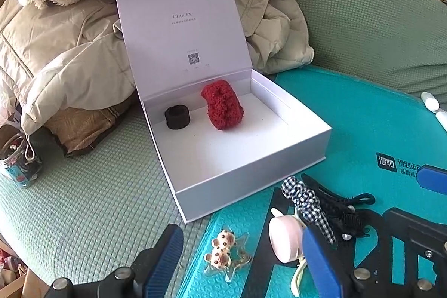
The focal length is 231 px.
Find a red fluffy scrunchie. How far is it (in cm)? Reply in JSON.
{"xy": [222, 105], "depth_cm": 34.6}
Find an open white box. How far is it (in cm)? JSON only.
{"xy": [295, 151], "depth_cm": 29.3}
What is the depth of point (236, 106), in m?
0.36
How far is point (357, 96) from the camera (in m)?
0.48
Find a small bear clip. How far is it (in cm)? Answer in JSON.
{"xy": [222, 251], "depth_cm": 21.2}
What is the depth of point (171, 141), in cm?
37.5
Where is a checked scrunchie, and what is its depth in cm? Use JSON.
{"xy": [303, 198], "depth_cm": 25.7}
